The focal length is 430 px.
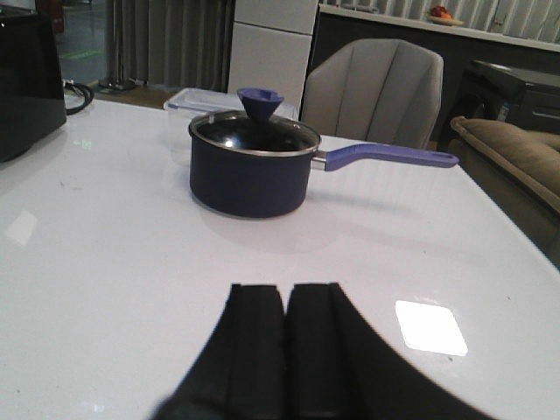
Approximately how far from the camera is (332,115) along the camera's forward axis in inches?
63.77

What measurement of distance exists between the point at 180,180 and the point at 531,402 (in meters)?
0.469

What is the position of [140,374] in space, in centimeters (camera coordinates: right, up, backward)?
(-9.8, -12.4, -31.0)

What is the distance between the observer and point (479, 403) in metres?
0.332

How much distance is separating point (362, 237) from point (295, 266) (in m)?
0.122

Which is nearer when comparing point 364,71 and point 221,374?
point 221,374

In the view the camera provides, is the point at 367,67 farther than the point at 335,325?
Yes

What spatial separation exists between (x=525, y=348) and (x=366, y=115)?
51.32 inches

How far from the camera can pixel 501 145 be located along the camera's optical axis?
1.426m

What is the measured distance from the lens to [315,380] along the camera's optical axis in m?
0.080

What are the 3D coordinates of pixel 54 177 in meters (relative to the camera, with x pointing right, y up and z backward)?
(-0.287, 0.029, -0.559)

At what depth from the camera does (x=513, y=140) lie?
140.8 centimetres

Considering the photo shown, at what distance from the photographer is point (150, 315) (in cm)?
36.2

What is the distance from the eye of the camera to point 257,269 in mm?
444

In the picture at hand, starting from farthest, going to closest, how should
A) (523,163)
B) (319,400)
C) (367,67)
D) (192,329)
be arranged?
(367,67) → (523,163) → (192,329) → (319,400)

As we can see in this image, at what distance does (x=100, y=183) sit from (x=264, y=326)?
20.65 inches

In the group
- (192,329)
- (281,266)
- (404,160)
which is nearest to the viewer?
(192,329)

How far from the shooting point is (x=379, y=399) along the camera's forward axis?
70 mm

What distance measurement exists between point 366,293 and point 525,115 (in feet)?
5.247

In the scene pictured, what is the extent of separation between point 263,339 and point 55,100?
68.7 cm

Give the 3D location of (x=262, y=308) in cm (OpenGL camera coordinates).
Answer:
(-0.3, -2.5, -10.1)

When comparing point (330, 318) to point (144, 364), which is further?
point (144, 364)

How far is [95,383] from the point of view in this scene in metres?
0.297
